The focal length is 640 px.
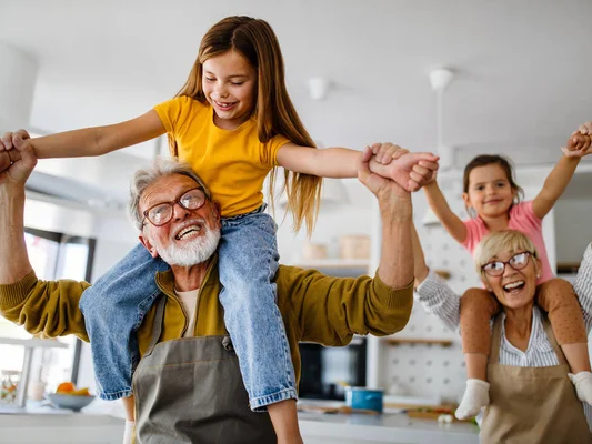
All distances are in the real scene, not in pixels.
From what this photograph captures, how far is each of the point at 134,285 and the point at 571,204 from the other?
198 inches

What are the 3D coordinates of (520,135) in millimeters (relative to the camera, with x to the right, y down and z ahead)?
(1592, -611, 4533)

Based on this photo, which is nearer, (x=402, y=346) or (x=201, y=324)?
(x=201, y=324)

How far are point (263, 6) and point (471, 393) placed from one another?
2037 mm

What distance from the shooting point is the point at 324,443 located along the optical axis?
2.52 m

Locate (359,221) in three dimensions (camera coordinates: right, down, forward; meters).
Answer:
(0.61, -0.01, 6.17)

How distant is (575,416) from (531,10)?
6.28ft

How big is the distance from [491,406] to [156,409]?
3.16 feet

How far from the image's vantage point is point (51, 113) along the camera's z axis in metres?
4.54

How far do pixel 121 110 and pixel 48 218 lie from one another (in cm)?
106

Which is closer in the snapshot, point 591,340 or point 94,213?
point 94,213

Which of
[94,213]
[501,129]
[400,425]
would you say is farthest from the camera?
[501,129]

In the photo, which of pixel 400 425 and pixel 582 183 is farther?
pixel 582 183

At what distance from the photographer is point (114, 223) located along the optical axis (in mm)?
3905

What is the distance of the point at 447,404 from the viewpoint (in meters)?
4.85

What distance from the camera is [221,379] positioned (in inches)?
56.6

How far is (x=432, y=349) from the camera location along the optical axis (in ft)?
16.6

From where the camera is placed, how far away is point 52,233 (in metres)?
6.03

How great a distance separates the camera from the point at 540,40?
319 cm

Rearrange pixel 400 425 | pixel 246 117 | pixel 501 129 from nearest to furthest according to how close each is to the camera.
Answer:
1. pixel 246 117
2. pixel 400 425
3. pixel 501 129

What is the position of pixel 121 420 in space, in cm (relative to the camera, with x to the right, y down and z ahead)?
(-99, 113, 366)

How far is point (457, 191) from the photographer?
17.1ft

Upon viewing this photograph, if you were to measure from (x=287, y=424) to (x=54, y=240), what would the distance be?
5.26m
